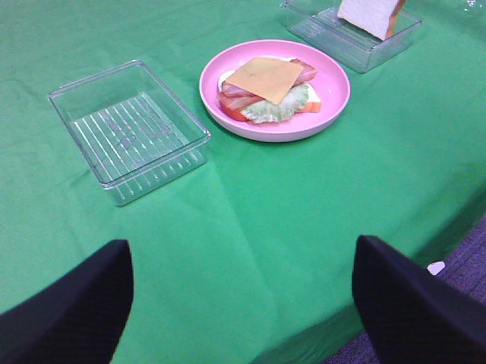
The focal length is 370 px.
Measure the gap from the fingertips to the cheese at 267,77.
43.6cm
